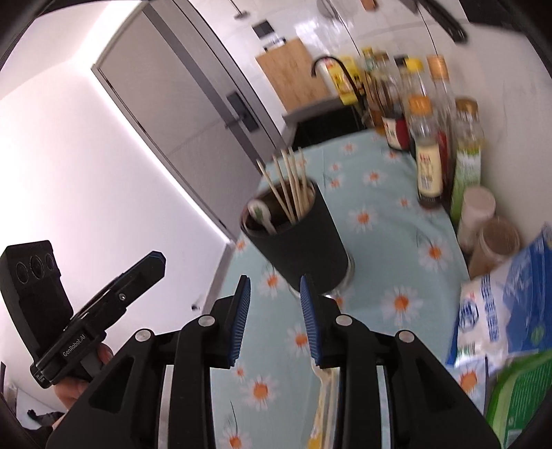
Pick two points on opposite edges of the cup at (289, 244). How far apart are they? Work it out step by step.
Real span ~ 10.4 cm
Endpoints: (264, 256), (334, 224)
Apparent span = sqrt((334 - 264)**2 + (256 - 224)**2) = 77 px
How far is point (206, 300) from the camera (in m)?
1.728
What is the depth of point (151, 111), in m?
1.138
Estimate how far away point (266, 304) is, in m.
0.372
